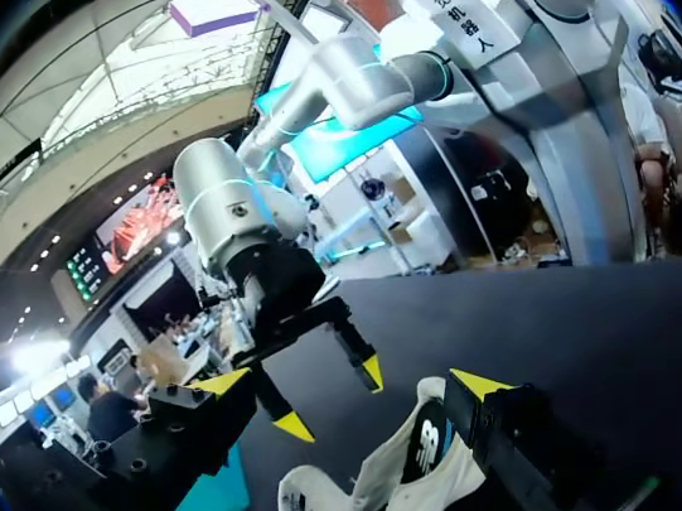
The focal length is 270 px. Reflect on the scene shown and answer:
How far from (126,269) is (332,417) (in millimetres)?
6870

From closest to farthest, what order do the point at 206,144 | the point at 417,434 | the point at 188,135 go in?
the point at 417,434
the point at 206,144
the point at 188,135

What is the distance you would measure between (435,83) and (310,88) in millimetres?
265

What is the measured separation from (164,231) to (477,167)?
6.232 meters

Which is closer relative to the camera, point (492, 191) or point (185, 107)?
point (492, 191)

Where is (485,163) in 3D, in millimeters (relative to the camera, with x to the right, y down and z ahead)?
(1216, -802, 1931)

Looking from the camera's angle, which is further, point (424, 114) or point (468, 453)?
point (424, 114)

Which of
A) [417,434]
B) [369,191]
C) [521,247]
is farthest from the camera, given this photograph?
[369,191]

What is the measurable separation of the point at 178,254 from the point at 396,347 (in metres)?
6.150

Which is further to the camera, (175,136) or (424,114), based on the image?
(175,136)

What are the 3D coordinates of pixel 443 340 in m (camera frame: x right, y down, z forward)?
(0.178, 0.146, 0.426)

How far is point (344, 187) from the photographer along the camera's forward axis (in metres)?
4.086

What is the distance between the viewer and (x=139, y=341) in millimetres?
4705

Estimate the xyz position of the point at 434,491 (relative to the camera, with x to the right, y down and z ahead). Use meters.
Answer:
(0.070, 0.179, 0.135)

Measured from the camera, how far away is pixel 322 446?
1.183ft

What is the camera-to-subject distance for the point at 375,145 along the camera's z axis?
1488 mm

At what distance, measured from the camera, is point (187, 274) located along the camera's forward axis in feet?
17.481

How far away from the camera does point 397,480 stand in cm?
19.3

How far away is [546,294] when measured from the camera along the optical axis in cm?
33.5

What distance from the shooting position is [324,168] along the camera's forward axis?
57.03 inches

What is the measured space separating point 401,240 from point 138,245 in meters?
6.070

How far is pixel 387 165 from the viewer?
3343mm

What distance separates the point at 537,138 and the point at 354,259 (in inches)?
157.35
